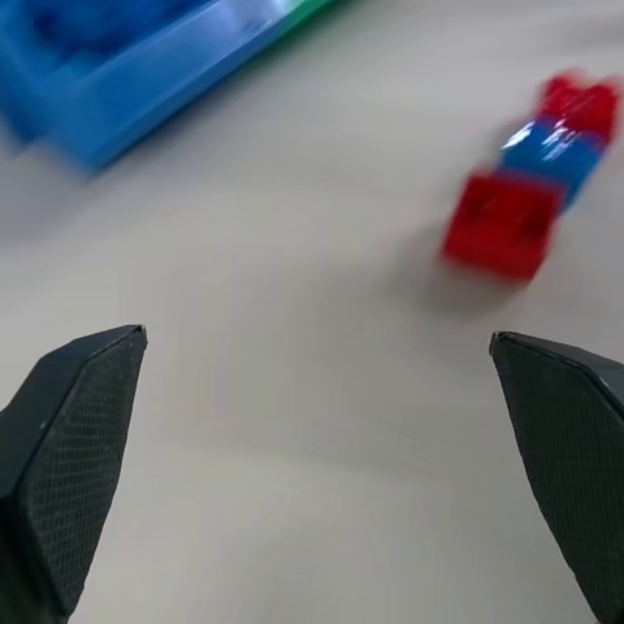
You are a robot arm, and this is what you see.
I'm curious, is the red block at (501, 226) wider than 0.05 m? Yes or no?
No
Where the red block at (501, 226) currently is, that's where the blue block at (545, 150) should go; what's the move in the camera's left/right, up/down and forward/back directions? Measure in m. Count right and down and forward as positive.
-0.025, +0.032, -0.020
